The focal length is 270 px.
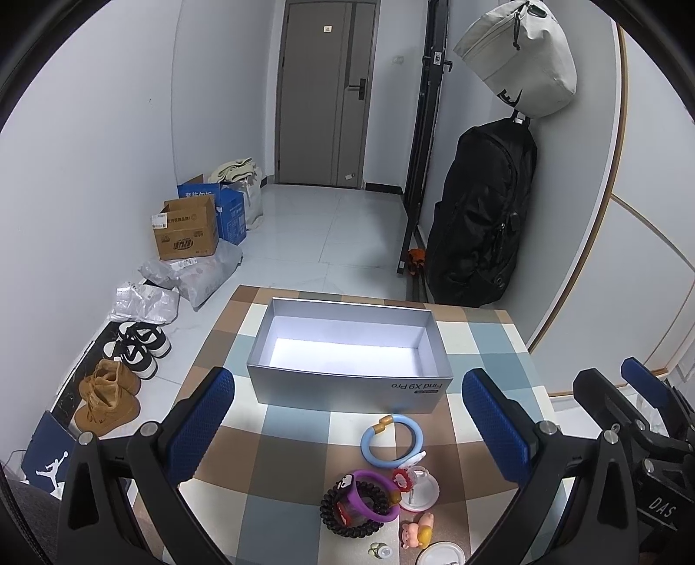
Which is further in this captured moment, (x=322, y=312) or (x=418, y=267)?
(x=418, y=267)

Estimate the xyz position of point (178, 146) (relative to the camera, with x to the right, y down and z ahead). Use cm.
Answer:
(-81.7, -72.6, 95.7)

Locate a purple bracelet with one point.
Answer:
[374, 495]

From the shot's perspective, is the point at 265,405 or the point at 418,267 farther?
the point at 418,267

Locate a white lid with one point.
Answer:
(438, 555)

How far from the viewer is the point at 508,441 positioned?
0.06 m

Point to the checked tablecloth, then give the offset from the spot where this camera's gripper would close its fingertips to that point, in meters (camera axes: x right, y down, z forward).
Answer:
(287, 499), offset (-0.048, 0.131, 0.039)

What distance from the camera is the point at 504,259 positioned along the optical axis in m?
0.49

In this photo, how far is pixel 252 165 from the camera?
1261mm

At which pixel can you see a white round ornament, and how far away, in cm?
(418, 484), 18.4 cm

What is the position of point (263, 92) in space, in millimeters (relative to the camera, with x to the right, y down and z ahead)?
(-714, -1751, 1722)

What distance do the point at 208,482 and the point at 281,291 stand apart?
0.929 ft

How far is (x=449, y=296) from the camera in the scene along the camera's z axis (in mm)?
589

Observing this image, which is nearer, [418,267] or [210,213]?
[210,213]

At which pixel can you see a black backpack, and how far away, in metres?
(478, 217), 0.456 metres

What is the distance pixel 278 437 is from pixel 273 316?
5.13 inches

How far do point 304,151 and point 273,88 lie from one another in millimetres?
710

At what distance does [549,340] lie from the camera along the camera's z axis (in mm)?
442

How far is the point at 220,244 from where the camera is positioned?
1109 mm

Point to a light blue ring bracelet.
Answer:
(392, 440)

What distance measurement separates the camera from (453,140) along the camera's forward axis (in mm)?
940

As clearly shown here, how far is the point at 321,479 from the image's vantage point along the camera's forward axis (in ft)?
0.62

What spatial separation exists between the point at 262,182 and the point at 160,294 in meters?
1.77
